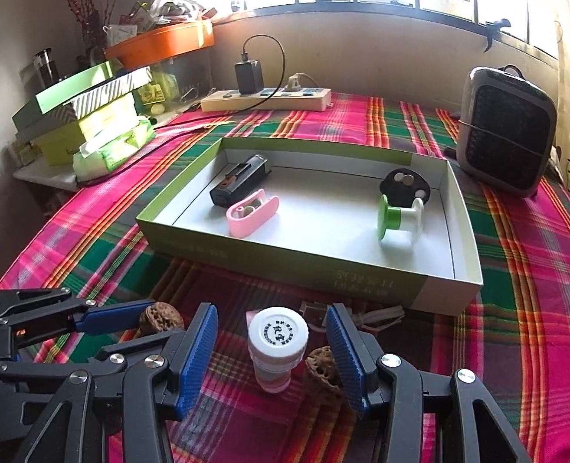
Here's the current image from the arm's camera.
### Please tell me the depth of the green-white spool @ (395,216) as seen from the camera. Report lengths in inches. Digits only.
7.0

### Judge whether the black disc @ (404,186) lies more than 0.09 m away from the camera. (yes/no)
Yes.

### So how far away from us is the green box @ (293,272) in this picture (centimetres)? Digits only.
16.0

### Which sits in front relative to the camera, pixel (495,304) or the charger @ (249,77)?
pixel (495,304)

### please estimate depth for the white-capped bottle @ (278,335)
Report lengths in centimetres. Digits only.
10.8

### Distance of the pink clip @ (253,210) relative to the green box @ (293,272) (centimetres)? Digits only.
7.4

